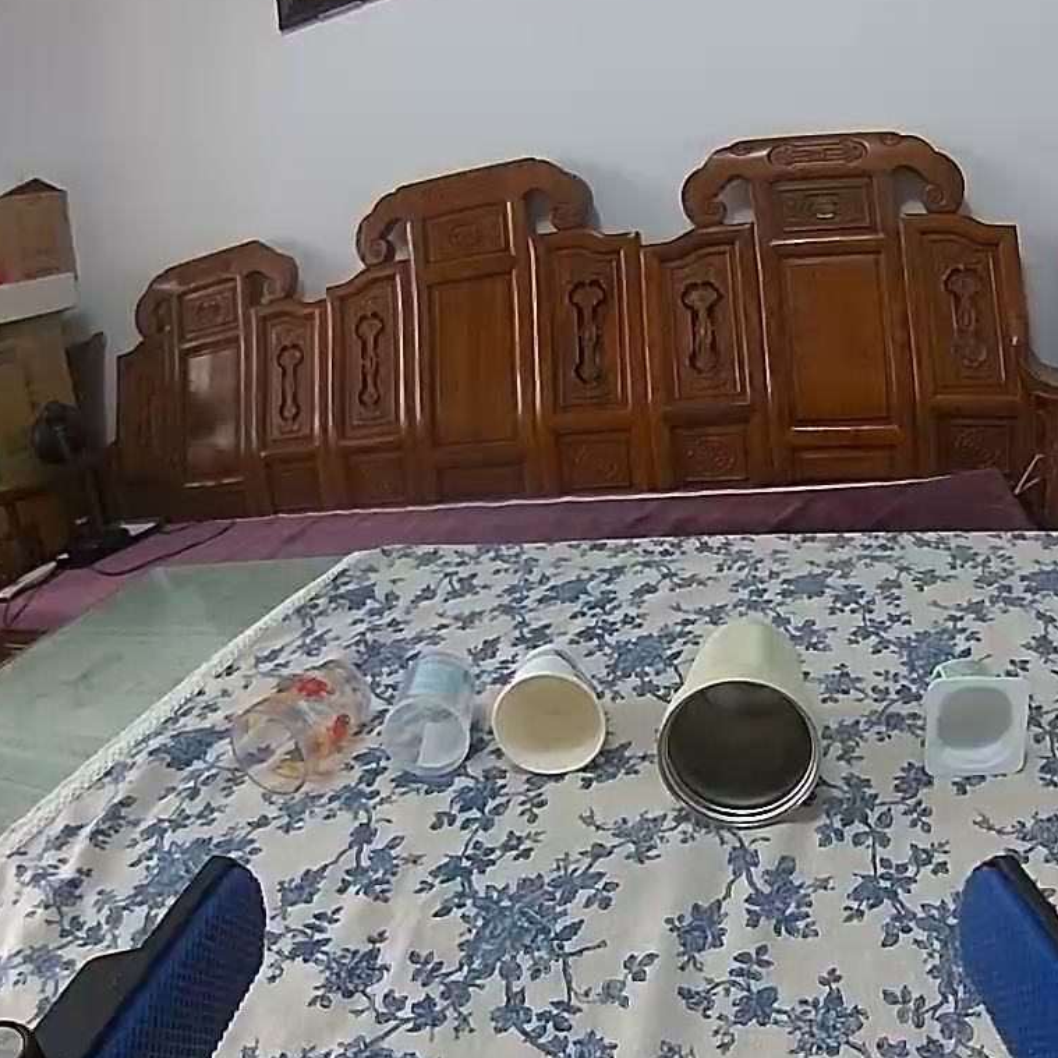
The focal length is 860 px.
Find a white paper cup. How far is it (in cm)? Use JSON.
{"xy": [549, 724], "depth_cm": 55.4}
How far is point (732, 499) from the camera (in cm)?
145.2
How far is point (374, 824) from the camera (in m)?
0.527
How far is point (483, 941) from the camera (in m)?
0.419
